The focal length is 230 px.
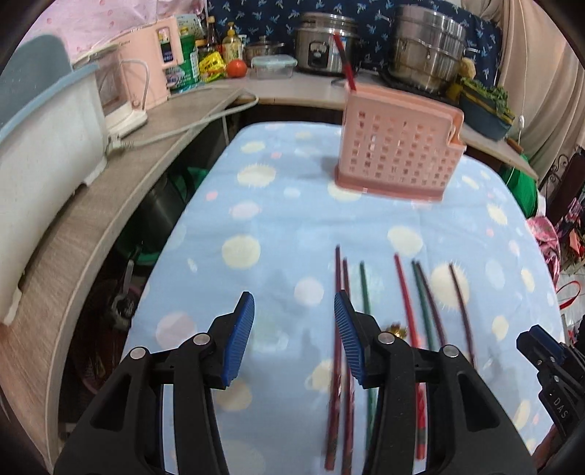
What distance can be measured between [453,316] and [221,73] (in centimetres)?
92.0

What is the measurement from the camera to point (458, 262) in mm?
238

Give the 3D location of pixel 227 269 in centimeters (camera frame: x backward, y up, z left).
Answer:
(-23.7, -3.6, 7.1)

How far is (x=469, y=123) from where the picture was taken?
52.6 centimetres

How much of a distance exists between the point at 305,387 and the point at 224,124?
605 mm

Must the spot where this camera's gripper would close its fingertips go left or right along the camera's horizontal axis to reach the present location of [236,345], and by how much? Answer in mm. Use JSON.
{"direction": "left", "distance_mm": 23}

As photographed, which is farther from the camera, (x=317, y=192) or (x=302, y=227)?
(x=317, y=192)

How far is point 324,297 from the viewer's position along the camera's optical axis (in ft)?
0.72

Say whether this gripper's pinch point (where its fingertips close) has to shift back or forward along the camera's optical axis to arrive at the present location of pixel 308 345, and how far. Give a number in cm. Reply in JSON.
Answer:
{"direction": "forward", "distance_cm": 5.9}

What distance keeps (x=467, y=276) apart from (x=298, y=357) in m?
0.23

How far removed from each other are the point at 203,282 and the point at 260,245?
0.08 metres

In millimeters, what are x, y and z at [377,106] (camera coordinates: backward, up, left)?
(-215, 151, -98)

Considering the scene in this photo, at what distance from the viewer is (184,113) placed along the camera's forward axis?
0.37 meters

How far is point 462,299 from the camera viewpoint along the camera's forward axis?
0.681 ft

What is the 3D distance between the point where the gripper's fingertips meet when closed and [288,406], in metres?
0.11

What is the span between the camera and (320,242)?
26.1 cm

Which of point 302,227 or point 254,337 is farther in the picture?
point 302,227

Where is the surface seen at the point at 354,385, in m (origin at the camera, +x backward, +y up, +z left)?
(-0.164, -0.133, -0.055)

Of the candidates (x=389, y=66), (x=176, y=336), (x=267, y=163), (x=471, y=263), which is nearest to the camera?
(x=176, y=336)

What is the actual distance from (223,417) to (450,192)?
45.7 centimetres

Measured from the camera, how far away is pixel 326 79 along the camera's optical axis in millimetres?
627

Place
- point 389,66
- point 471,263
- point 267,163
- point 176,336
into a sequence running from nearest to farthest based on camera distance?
point 176,336 < point 471,263 < point 267,163 < point 389,66

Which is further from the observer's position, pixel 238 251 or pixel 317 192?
pixel 317 192

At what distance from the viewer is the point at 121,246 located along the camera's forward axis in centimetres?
43.0

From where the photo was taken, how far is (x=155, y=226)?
0.45m

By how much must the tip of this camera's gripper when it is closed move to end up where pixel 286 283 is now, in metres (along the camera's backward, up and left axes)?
(-0.098, -0.013, 0.006)

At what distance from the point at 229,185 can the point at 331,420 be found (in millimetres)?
325
